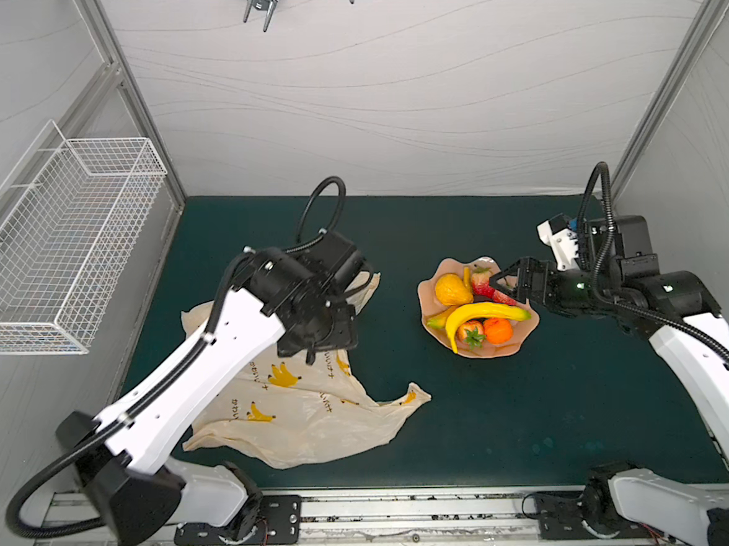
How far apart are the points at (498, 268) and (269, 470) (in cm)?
61.6
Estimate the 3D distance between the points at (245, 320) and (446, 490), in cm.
53.7
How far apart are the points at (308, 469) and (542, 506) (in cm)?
40.1
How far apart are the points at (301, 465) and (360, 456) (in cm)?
10.5
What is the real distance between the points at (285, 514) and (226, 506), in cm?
17.3
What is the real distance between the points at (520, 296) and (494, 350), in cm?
31.0
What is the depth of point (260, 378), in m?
0.859
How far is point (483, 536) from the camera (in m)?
0.737
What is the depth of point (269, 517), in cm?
75.0
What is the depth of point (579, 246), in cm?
67.3
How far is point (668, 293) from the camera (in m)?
0.508
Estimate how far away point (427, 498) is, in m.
0.784
